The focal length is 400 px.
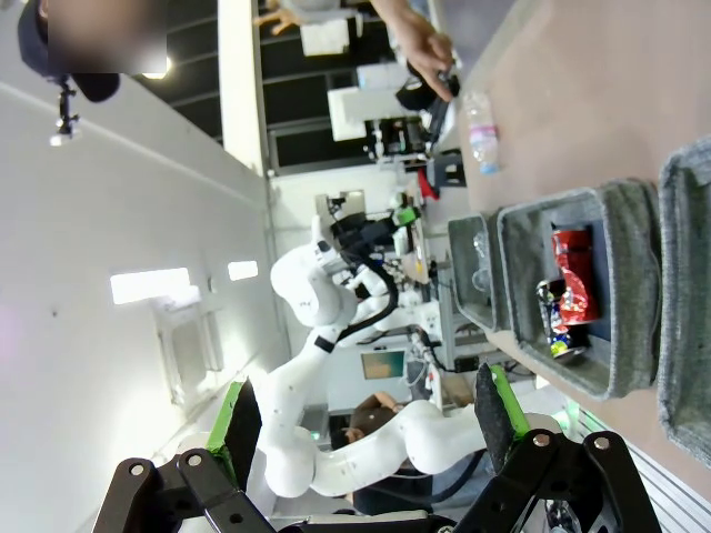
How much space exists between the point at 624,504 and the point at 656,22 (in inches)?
16.20

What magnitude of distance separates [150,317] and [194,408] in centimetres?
82.5

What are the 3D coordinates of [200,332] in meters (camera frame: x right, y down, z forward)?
(-1.260, 0.462, 3.183)

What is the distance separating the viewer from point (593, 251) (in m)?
0.465

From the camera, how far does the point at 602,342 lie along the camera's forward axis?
17.92 inches

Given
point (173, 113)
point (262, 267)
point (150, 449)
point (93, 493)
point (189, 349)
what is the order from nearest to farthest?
point (93, 493) < point (150, 449) < point (189, 349) < point (173, 113) < point (262, 267)

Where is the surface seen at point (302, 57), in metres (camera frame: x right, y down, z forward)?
(-0.795, -3.444, 5.733)

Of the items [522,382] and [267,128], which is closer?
[522,382]

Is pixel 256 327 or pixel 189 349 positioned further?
pixel 256 327

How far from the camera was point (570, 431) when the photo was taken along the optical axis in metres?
0.800

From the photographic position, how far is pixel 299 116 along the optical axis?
5.835 m

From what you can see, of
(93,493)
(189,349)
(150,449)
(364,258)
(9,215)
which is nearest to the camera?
(364,258)

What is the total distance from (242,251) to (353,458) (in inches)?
162.19

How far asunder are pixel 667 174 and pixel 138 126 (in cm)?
314.0

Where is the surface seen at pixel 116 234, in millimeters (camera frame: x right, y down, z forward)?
(-1462, -257, 2212)

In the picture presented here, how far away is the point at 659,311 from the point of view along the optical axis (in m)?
0.325

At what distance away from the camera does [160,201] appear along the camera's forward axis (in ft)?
9.389

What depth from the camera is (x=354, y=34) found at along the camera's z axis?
552.1 centimetres

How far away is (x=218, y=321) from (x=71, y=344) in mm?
1959

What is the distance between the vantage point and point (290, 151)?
5.874 m

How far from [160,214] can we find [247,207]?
2.360 meters

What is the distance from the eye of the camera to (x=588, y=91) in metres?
0.408

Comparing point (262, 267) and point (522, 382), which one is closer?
point (522, 382)
